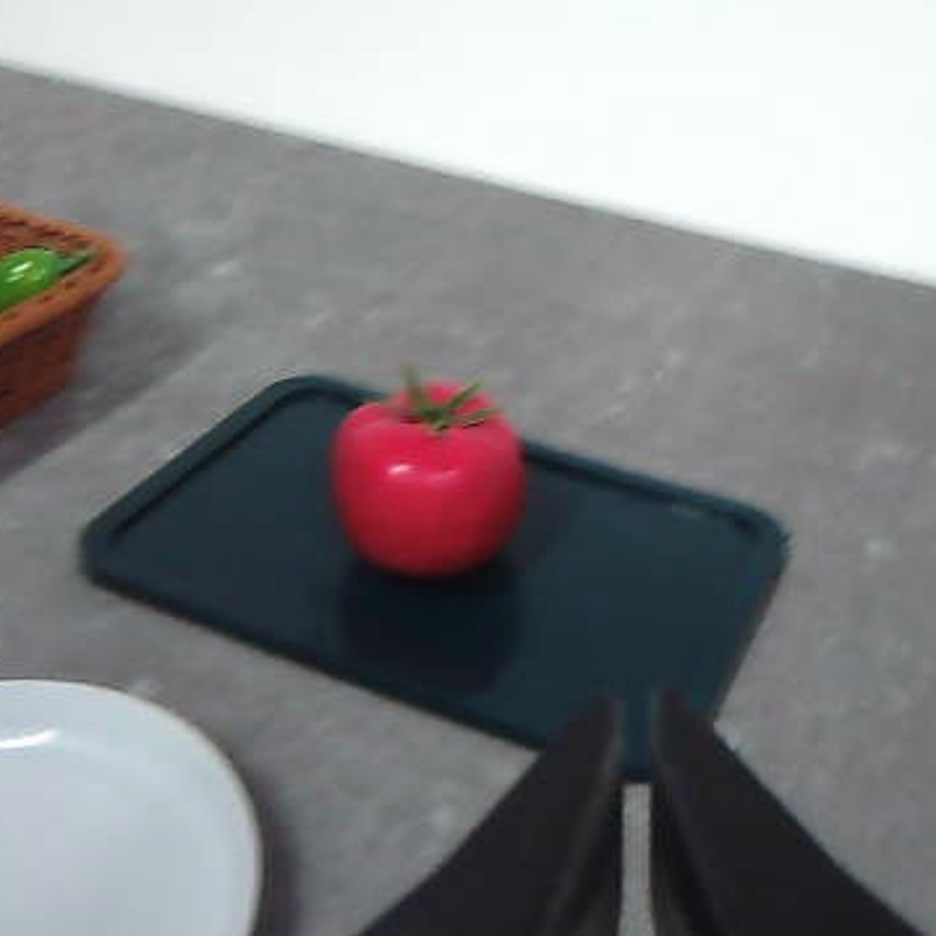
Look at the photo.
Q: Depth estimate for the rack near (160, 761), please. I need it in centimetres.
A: Can't see any rack
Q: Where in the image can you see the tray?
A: (610, 581)
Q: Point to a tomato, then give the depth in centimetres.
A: (430, 479), 44.6 cm
